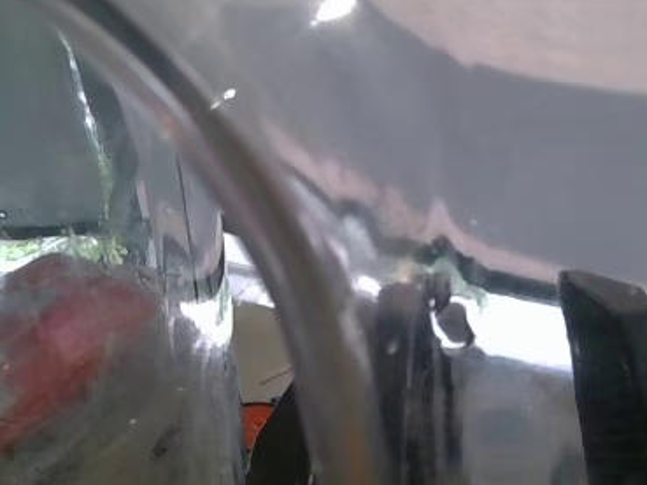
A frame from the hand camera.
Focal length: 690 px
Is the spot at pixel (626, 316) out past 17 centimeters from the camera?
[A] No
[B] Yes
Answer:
A
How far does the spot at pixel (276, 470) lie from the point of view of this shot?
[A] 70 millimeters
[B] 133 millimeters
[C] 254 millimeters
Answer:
A
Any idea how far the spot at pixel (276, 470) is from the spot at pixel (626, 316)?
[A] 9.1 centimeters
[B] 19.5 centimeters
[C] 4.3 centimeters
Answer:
C
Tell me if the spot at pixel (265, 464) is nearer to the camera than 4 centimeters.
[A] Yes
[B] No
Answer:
B
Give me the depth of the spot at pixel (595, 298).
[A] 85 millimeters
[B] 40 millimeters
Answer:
A
